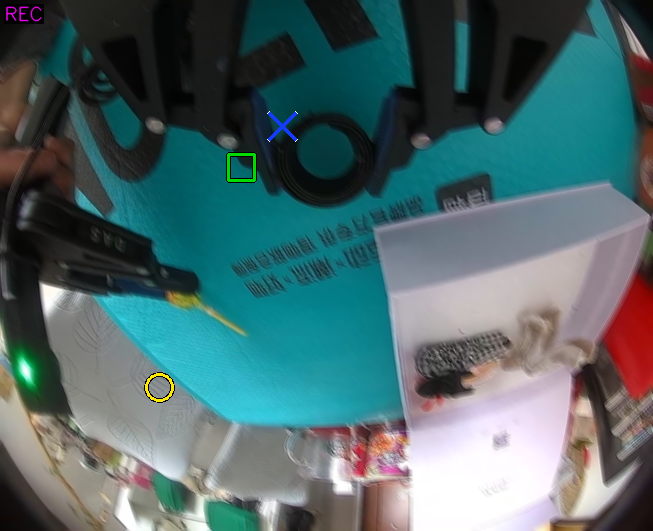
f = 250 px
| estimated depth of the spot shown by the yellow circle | 35 cm. |
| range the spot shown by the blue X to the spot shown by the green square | 3 cm. |
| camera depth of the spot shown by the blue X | 12 cm. |
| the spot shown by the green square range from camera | 13 cm. |
